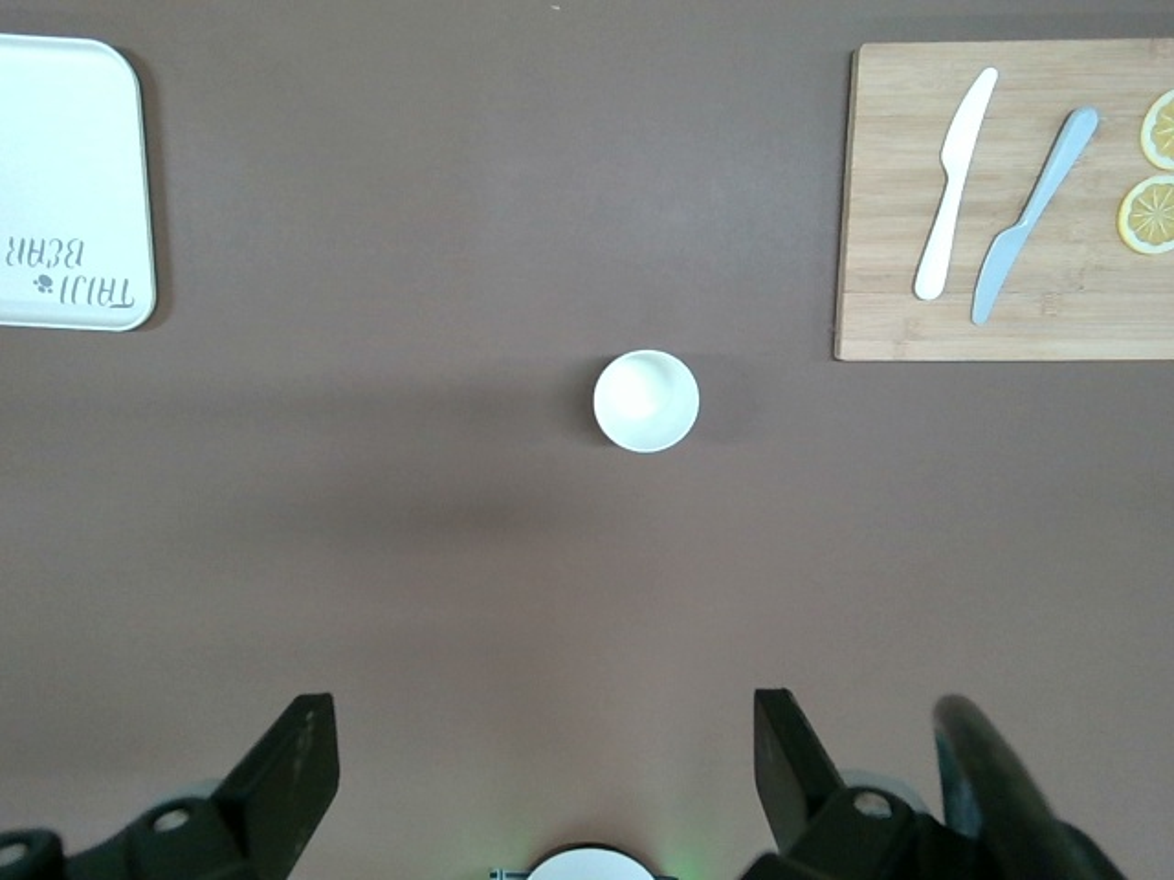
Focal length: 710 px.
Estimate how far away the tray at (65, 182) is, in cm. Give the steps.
Actual span: about 22.3 cm
Edges: (78, 39), (78, 329)
Span in the image = 329 - 39 = 290 px
Distance from the camera = focal length * actual span / span in the image = 710 * 22.3 / 290 = 54.6 cm
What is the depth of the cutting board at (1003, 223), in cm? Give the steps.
Actual span: about 24.1 cm
Edges: (1003, 43), (1003, 360)
Span in the image = 360 - 43 = 317 px
Distance from the camera = focal length * actual span / span in the image = 710 * 24.1 / 317 = 54.0 cm
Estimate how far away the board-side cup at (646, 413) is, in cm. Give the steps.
Actual span: about 8.0 cm
Edges: (646, 351), (646, 451)
Span in the image = 451 - 351 = 100 px
Distance from the camera = focal length * actual span / span in the image = 710 * 8.0 / 100 = 56.8 cm
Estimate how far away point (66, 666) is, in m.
0.66
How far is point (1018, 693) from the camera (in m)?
0.66
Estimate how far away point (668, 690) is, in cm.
66.0
